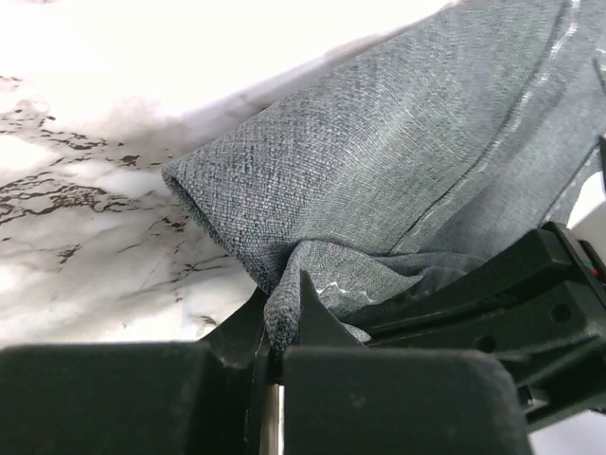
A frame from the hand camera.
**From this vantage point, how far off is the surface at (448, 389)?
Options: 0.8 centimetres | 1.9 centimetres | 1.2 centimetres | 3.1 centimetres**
3.1 centimetres

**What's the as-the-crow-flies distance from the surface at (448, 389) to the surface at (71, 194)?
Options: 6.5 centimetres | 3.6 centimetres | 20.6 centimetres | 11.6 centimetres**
11.6 centimetres

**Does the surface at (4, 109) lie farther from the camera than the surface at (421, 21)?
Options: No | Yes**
No

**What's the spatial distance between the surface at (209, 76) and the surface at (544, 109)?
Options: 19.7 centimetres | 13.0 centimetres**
19.7 centimetres

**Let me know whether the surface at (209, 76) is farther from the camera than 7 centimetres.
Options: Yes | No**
Yes

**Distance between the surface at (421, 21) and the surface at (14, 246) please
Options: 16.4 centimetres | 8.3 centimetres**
16.4 centimetres

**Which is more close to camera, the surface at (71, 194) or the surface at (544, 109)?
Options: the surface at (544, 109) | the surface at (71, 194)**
the surface at (71, 194)

